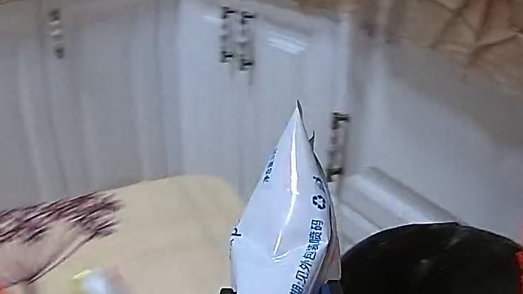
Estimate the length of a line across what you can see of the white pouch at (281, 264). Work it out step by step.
Real size ~ 2.8 cm
Edges: (231, 264), (339, 264)
Size in pixels = 339 - 231 = 108 px
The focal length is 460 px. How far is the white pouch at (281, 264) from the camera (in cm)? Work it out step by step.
Distance from the camera = focal length * real size / size in pixels = 460 * 2.8 / 108 = 11.9 cm
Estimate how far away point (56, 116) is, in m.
1.00
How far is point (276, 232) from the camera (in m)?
0.12
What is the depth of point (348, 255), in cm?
42.9
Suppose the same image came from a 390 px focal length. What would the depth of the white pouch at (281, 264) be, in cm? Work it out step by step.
Distance from the camera = focal length * real size / size in pixels = 390 * 2.8 / 108 = 10.1 cm
